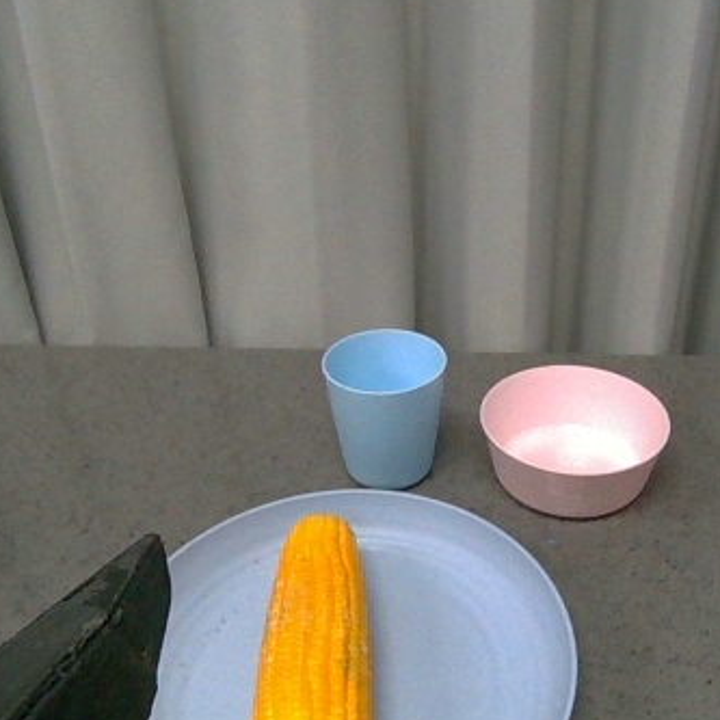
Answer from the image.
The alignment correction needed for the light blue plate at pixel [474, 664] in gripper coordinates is 11mm to the right and 274mm down.
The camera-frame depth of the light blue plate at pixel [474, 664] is 427mm.
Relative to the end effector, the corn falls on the left.
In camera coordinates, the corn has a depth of 355mm.
